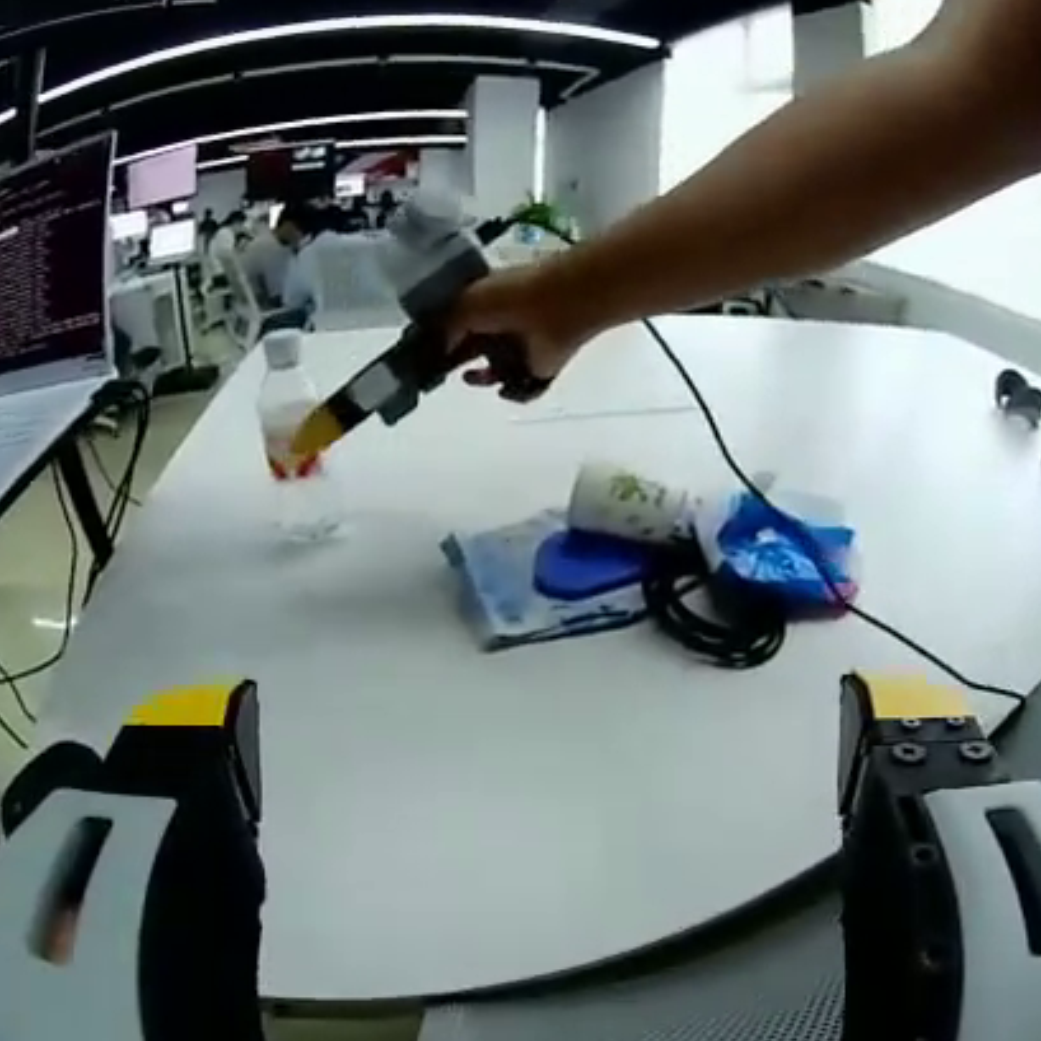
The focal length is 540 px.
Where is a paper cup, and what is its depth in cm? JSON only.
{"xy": [617, 502], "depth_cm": 40.0}
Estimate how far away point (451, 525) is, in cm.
47.1
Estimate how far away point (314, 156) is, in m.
2.793
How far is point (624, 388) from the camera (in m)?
0.804
